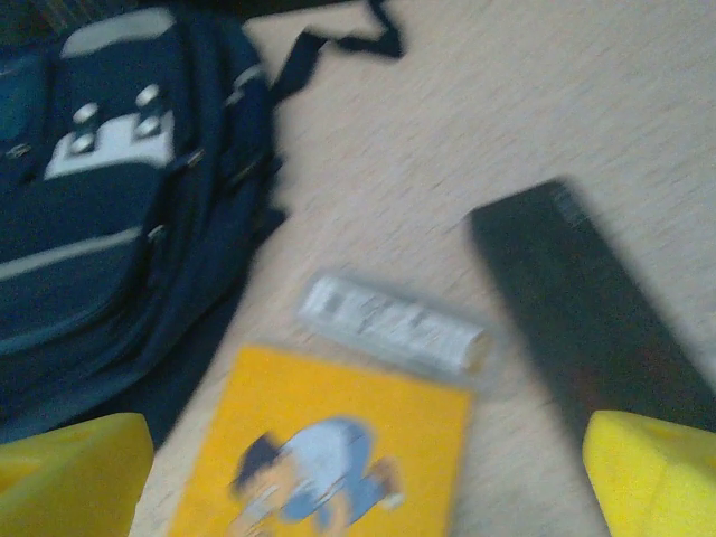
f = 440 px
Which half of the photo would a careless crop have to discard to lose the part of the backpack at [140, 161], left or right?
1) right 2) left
2
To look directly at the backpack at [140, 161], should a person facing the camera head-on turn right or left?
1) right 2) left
1
